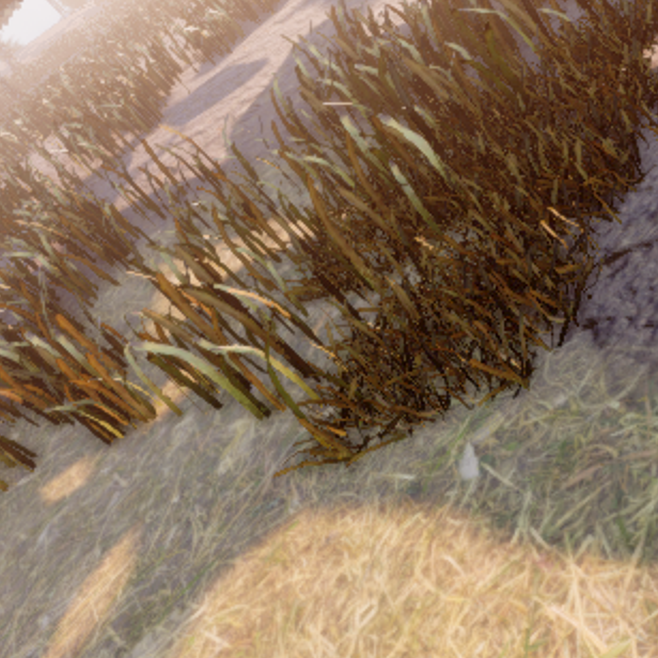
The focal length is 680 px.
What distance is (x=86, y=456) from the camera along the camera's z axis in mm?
7584

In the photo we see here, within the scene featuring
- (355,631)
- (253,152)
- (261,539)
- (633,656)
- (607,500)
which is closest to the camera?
(633,656)

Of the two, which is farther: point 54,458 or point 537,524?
point 54,458

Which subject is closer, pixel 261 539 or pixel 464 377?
pixel 464 377

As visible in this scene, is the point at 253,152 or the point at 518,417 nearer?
the point at 518,417

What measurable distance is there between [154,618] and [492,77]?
4469 mm

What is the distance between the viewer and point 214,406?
606cm

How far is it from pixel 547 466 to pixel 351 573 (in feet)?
3.57

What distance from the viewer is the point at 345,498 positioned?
3829 mm

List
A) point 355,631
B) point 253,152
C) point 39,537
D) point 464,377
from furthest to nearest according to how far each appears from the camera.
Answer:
point 253,152 → point 39,537 → point 464,377 → point 355,631

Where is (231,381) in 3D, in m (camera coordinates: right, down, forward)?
(-0.66, 0.34, 5.08)

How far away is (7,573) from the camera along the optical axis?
6.82 metres

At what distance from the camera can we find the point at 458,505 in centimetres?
315

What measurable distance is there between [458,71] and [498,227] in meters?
2.88

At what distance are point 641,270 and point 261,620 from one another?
257 centimetres

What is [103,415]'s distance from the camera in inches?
297

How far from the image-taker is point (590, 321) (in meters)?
3.32

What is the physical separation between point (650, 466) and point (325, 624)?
5.31 ft

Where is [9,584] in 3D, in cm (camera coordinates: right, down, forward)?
(-270, 214, 660)

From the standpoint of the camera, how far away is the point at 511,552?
275 cm

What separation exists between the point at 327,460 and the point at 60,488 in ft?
14.4

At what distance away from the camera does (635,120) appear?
429cm

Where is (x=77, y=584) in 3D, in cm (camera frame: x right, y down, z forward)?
(-180, 183, 559)
